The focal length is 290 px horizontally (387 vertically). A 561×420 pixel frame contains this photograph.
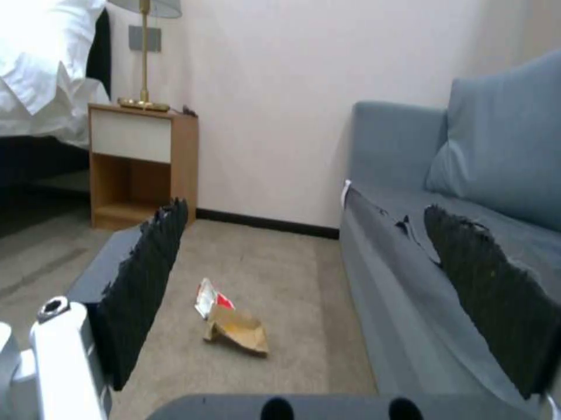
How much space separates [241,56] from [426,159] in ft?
3.337

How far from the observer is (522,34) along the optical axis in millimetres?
1378

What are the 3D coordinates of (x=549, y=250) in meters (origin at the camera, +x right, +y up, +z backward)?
(0.591, -0.064, -0.617)

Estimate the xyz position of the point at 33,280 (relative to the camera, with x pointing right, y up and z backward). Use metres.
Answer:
(-0.808, -0.170, -0.924)

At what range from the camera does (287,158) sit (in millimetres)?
1568

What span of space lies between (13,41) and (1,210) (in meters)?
0.816

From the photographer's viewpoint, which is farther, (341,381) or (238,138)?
(238,138)

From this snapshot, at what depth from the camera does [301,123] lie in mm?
1535

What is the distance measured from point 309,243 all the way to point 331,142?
43.0 cm

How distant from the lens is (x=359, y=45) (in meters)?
1.452

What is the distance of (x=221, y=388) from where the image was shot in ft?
2.159

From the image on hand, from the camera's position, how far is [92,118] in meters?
1.258

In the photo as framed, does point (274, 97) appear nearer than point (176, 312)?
No

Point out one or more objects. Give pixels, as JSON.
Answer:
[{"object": "red-and-white wrapper", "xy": [210, 297]}]

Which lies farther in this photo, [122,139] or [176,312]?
[122,139]

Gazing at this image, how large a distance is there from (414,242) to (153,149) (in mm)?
1120

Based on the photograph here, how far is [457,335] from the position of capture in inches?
14.02

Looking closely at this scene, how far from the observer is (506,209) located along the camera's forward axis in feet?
3.071
